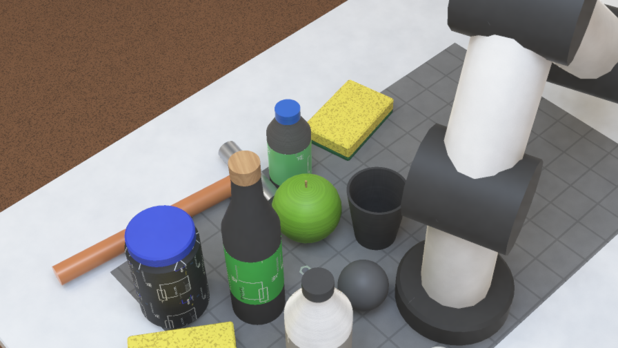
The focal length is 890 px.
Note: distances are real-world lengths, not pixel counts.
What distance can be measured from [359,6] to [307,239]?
47.6 centimetres

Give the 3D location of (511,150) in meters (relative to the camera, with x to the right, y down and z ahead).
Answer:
(0.182, -0.021, 0.800)

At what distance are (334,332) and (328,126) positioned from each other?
0.384m

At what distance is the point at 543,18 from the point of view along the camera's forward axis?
2.351 ft

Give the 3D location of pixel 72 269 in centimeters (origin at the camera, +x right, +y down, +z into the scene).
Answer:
(-26.7, 10.8, 100.4)

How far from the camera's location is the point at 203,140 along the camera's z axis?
1167 millimetres

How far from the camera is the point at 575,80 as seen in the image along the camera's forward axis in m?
0.964

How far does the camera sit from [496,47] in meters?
0.756

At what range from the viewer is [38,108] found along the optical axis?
8.358 ft

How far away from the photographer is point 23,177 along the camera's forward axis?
7.775 ft

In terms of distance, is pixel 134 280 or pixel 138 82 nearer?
pixel 134 280

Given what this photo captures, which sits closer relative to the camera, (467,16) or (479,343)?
(467,16)

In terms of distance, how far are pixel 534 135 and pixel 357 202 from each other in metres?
0.280

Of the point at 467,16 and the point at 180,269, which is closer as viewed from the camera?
the point at 467,16

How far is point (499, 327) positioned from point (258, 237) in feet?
0.942

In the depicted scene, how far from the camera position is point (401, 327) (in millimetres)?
971

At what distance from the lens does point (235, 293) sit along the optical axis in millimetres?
946
